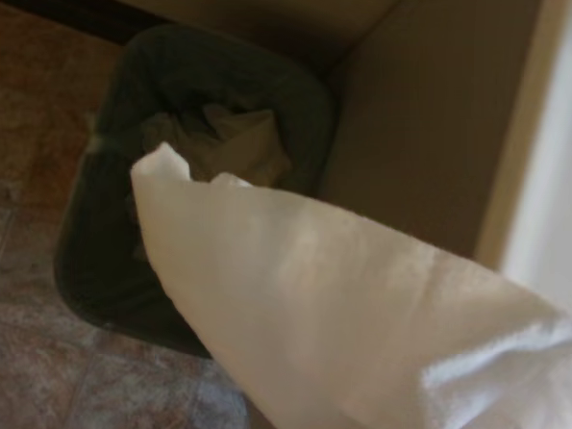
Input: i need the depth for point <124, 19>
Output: 98.5 cm
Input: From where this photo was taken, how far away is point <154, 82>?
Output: 73.5 cm
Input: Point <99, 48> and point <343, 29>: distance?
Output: 52.0 cm
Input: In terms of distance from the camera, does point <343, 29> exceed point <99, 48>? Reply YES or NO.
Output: NO
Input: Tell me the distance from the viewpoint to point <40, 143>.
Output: 101.1 cm
